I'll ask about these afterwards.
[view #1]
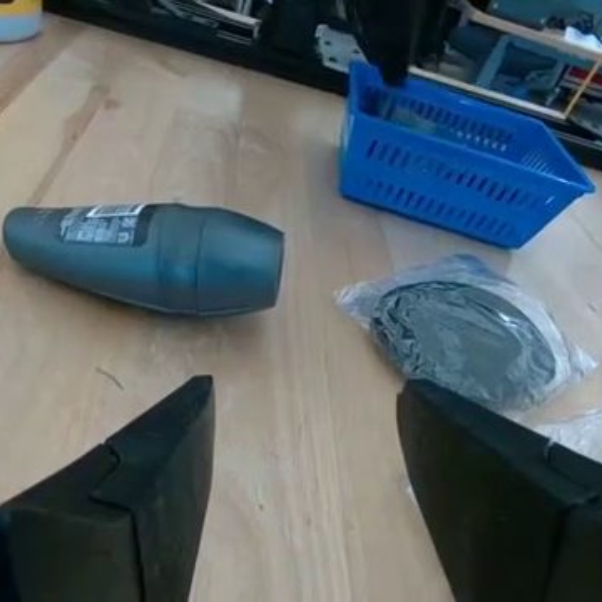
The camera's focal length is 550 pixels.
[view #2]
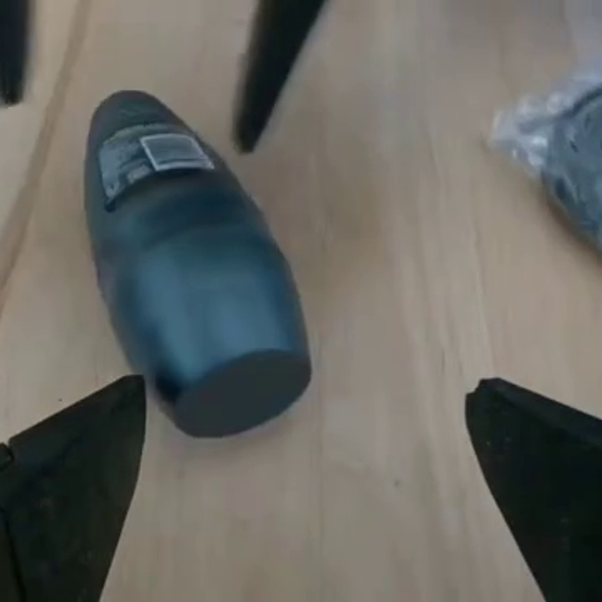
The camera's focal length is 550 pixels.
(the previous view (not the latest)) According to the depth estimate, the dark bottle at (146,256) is 0.20 m from the camera.
